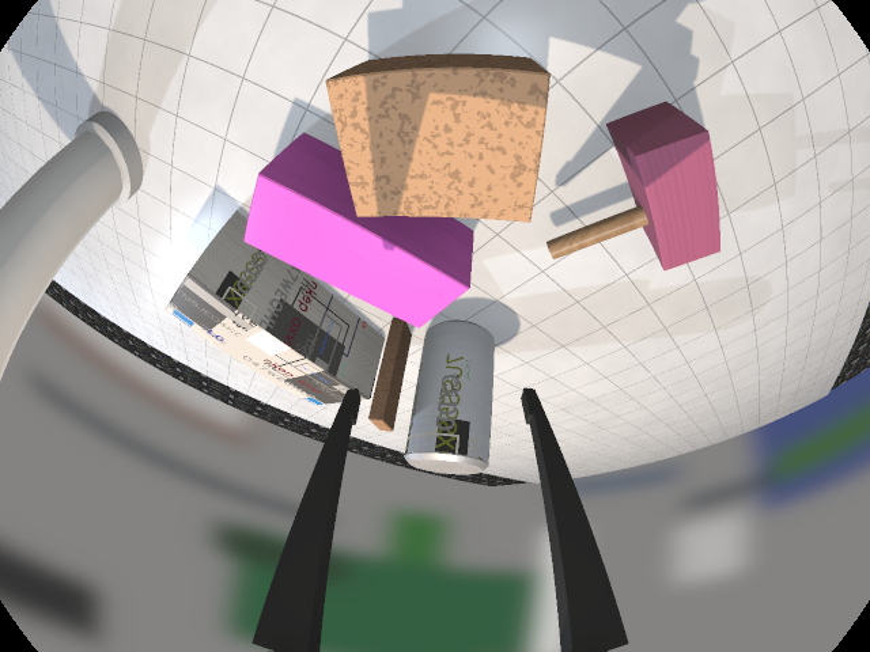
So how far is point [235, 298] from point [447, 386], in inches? About 7 in
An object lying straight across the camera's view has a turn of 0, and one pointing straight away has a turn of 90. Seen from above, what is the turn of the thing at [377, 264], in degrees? About 34 degrees
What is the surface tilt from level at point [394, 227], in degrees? About 90 degrees
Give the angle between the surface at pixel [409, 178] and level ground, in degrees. About 0 degrees
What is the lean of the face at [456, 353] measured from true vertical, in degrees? About 0 degrees
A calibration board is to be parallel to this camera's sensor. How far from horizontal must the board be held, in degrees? About 55 degrees
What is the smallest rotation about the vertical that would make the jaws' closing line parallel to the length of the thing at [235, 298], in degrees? About 58 degrees
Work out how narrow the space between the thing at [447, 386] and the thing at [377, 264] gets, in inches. About 2 in
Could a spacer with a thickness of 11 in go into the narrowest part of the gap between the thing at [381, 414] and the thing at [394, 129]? Nope
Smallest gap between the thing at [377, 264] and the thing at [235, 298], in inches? About 2 in
